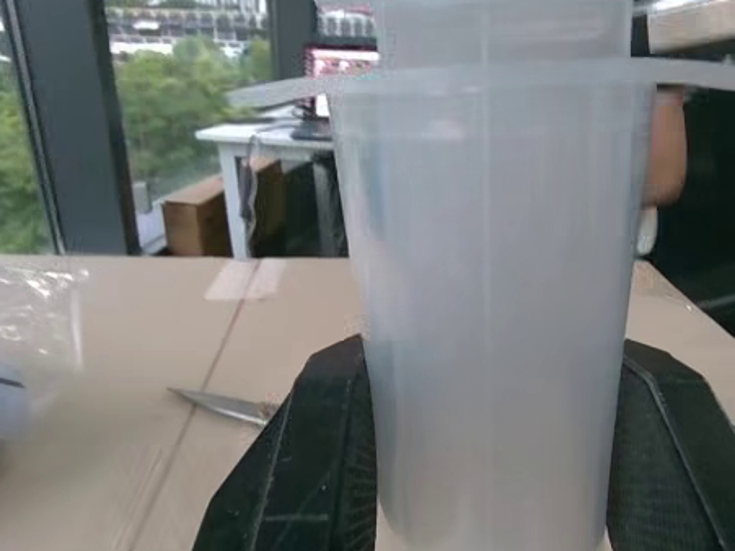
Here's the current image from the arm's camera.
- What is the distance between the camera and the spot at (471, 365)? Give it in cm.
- Approx. 7cm.
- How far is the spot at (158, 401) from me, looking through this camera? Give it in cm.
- Approx. 38cm.
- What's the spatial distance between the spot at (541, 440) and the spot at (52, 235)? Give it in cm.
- Approx. 150cm.
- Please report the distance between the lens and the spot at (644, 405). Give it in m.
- Approx. 0.07m.
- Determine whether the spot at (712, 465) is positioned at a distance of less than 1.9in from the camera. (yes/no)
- No.
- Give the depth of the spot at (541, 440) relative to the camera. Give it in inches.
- Approx. 3in.
